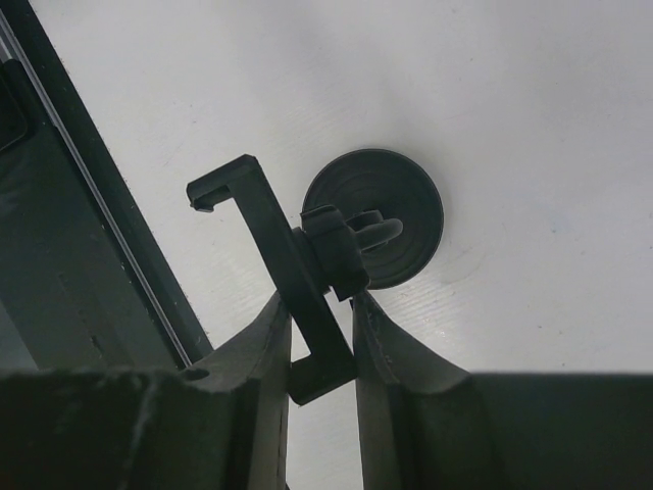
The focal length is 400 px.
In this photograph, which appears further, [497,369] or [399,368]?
[497,369]

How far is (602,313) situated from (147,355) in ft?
1.257

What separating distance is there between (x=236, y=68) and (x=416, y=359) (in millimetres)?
308

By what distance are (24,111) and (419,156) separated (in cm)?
34.0

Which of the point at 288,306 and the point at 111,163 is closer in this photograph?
the point at 288,306

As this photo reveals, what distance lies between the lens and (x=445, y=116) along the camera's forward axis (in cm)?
30.6

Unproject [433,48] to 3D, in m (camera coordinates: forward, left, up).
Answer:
(0.301, -0.080, 0.154)

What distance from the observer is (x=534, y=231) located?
308mm

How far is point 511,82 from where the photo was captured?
0.297m

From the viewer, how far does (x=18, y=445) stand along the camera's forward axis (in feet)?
0.101

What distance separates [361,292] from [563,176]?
24.5cm

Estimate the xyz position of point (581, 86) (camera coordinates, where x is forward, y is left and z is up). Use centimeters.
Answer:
(29.1, -18.7, 12.1)

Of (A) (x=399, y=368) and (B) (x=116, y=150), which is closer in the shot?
(A) (x=399, y=368)

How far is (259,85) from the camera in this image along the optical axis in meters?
0.321

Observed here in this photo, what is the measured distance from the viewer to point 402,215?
306 mm

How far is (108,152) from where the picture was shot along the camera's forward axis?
0.345m

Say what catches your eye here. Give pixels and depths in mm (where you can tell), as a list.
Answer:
- phone stand (388, 219)
- dark rail (82, 255): 354 mm

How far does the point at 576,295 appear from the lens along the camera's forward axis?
309mm
